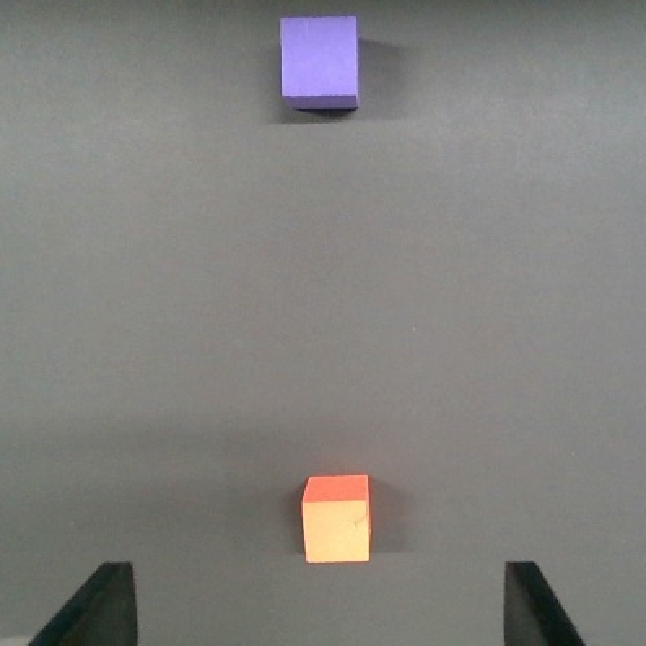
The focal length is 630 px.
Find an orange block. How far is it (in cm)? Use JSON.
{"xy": [337, 519], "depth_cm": 58.7}
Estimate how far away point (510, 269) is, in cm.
58.6
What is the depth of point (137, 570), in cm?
67.3
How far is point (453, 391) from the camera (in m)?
0.614
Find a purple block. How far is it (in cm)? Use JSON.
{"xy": [318, 57], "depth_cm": 50.2}
